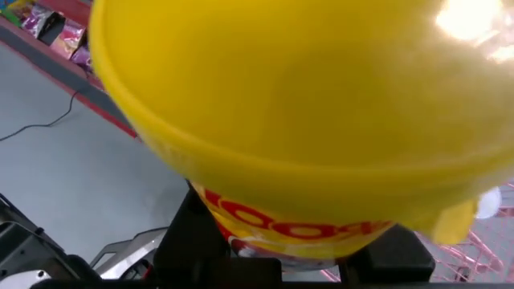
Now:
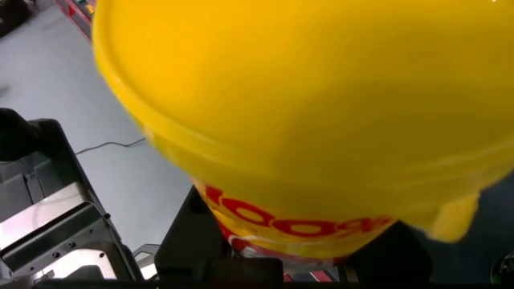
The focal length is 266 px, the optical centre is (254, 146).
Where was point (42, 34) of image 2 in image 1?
out of view
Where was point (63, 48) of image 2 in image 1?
out of view
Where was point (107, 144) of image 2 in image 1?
[27, 128]
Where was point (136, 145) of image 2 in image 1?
[60, 123]
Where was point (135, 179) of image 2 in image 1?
[66, 153]
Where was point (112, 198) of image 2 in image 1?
[46, 177]
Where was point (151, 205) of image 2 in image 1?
[90, 173]
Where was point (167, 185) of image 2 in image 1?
[102, 151]
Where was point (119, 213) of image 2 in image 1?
[57, 189]
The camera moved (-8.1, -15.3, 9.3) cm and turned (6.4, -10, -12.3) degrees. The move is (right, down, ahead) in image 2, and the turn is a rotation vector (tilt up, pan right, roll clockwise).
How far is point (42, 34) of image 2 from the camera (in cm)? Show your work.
Same point in image 1: out of view, so can't triangulate
Depth ≈ 206.4 cm
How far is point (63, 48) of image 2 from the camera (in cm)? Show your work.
Same point in image 1: out of view, so can't triangulate
Depth ≈ 192.1 cm
